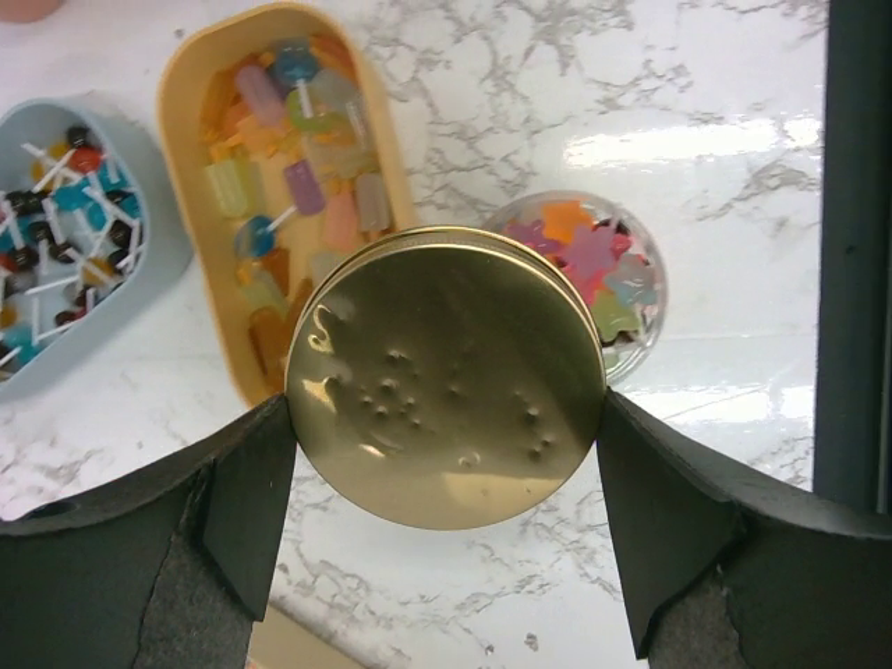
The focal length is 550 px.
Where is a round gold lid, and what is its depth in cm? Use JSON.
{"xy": [446, 375], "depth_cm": 13.3}
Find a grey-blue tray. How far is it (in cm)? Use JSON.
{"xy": [166, 236], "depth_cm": 27.5}
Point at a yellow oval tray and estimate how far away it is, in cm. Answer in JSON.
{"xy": [395, 169], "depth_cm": 24.7}
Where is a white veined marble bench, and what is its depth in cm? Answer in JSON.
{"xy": [669, 84], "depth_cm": 24.9}
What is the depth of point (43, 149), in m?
0.290
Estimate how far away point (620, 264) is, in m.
0.201
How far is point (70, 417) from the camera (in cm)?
33.5
